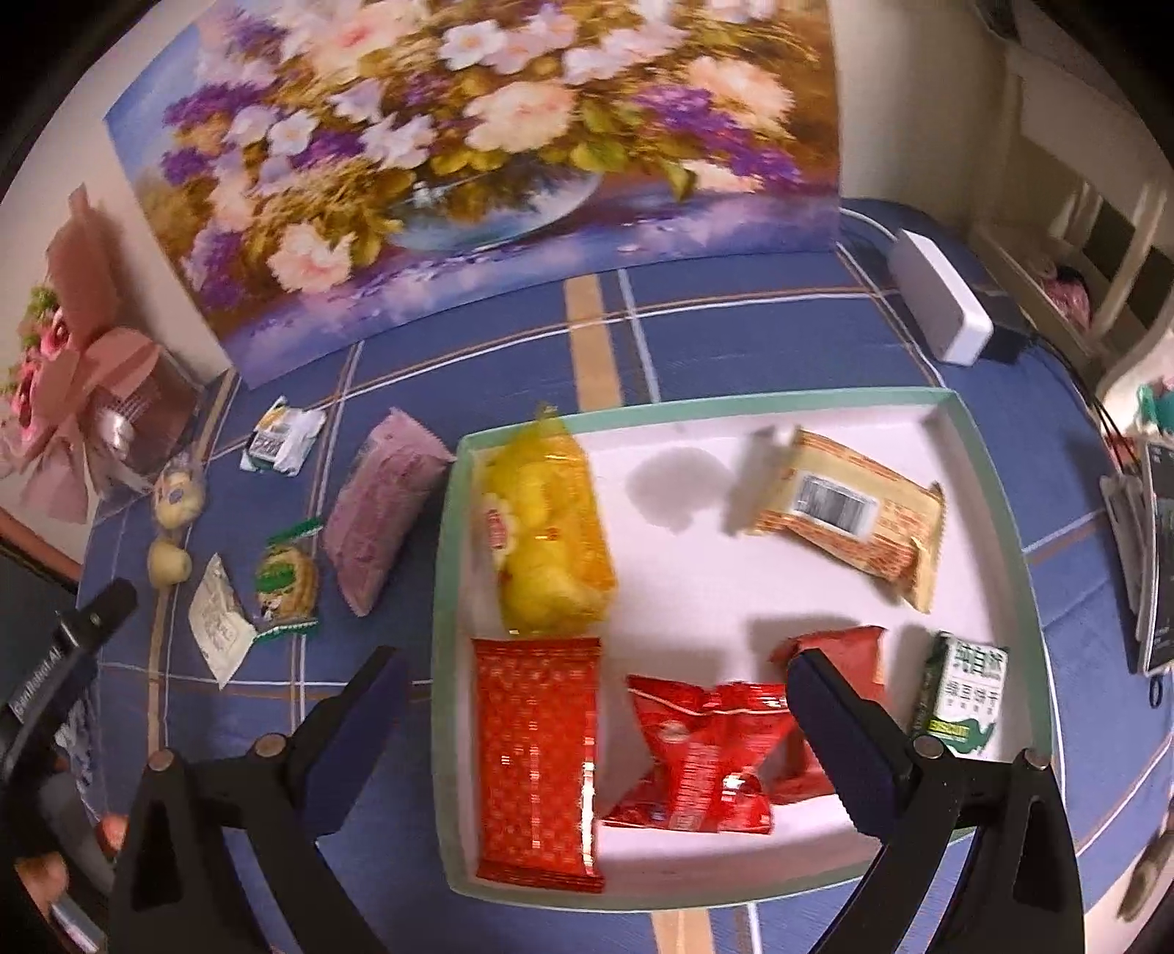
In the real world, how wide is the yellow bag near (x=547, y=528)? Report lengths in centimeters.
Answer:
Approx. 4.1 cm
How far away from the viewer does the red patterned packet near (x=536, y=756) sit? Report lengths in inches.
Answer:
Approx. 6.7 in
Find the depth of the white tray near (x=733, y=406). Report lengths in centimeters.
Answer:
Approx. 22.3 cm
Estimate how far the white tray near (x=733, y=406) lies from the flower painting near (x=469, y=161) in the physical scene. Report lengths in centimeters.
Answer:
Approx. 25.6 cm
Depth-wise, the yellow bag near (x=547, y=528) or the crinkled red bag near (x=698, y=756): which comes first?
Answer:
The crinkled red bag
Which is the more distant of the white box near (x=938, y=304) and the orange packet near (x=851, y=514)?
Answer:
The white box
